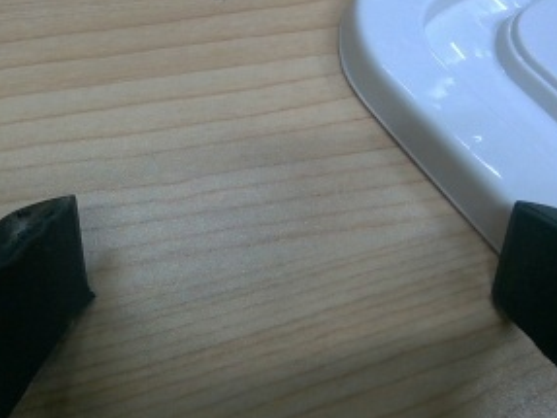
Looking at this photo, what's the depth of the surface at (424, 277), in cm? Around 10.4 centimetres.
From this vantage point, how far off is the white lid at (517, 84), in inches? Around 4.8 inches.
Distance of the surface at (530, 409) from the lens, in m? Around 0.094 metres.
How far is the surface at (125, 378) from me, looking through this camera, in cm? Around 9.0 centimetres.
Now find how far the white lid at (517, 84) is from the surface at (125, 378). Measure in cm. Around 12.8 centimetres.
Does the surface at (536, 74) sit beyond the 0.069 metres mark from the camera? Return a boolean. True
